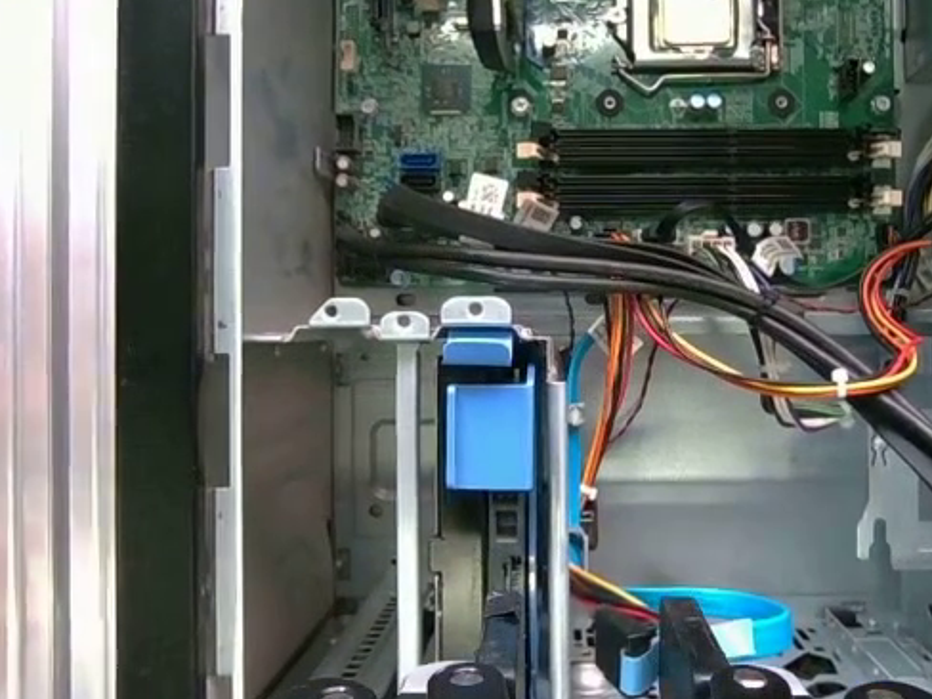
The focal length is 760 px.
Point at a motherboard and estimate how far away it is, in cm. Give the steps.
Location: (594, 44)
Edges: (335, 69), (892, 69)
Size in pixels = 892 - 335 = 557 px
Actual size: about 24.5 cm
Depth = focal length * actual size / size in pixels = 760 * 24.5 / 557 = 33.4 cm
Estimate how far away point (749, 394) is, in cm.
34.5
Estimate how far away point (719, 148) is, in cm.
32.3
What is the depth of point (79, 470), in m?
0.346
